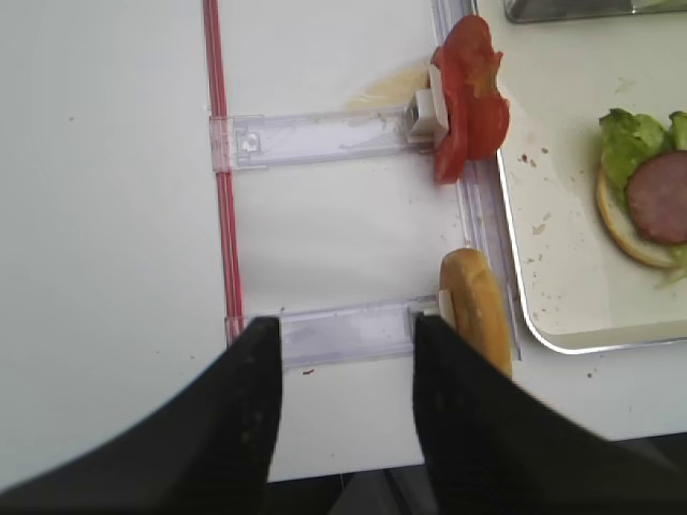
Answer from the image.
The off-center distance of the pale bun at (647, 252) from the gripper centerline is 7.9 inches to the right.
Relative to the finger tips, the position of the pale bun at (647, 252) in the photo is higher.
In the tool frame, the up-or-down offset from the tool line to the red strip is 2.4 inches up.
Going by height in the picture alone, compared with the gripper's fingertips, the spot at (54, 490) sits lower.
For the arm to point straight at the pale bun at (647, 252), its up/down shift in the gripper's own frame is 2.7 inches down.
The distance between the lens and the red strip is 14.8 inches.
